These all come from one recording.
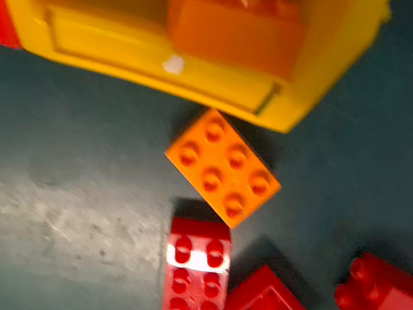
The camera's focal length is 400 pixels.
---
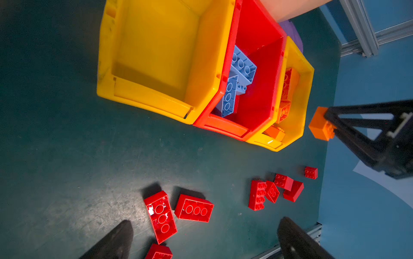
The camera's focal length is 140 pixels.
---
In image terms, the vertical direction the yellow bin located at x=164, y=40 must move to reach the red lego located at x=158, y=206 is down.
